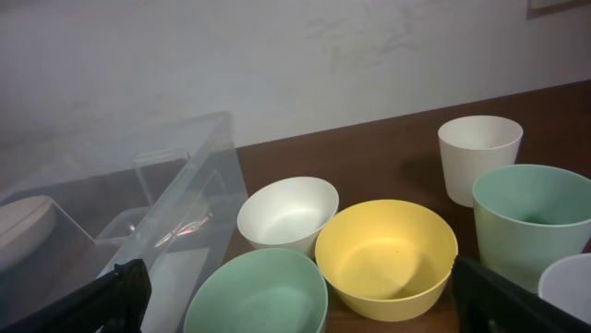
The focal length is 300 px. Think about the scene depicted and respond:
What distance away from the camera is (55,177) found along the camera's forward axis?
41.8 cm

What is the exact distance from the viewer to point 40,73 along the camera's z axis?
616 mm

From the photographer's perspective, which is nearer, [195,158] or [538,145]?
[195,158]

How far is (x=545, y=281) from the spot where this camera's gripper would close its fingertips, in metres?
0.164

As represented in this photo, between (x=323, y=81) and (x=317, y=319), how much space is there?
17.03 inches

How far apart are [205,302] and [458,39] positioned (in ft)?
1.828

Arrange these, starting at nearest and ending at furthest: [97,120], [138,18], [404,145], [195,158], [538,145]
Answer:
1. [195,158]
2. [538,145]
3. [404,145]
4. [138,18]
5. [97,120]

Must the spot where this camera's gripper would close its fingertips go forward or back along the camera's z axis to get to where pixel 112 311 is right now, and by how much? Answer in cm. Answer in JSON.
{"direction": "back", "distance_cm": 1.7}

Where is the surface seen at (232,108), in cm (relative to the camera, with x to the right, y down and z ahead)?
(-12.5, -11.7, 61.8)

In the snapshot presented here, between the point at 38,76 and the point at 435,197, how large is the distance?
2.574 ft

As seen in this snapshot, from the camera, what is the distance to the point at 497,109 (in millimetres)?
518

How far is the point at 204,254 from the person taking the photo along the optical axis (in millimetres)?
323

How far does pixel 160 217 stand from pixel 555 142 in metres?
0.493

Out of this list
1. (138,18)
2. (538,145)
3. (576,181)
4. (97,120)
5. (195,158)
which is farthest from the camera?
(97,120)

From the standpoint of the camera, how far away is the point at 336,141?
1.863 feet

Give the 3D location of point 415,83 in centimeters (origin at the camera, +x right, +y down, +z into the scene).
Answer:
(22.9, -15.3, 55.9)

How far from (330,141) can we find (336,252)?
30.3 cm

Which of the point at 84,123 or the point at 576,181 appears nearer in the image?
the point at 576,181

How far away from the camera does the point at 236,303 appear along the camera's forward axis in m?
0.287

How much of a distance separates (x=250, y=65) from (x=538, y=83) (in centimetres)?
53.0

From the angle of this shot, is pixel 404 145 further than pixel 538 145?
Yes

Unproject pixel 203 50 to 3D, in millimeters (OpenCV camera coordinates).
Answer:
(-169, -217, 564)

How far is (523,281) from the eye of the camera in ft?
0.736

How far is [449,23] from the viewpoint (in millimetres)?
503

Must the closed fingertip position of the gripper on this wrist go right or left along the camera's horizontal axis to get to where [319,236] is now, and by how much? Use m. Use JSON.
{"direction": "right", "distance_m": 0.025}

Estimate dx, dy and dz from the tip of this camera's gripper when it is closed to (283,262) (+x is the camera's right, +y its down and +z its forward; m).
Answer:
(-0.009, 0.057, 0.191)

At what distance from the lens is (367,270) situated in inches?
11.69
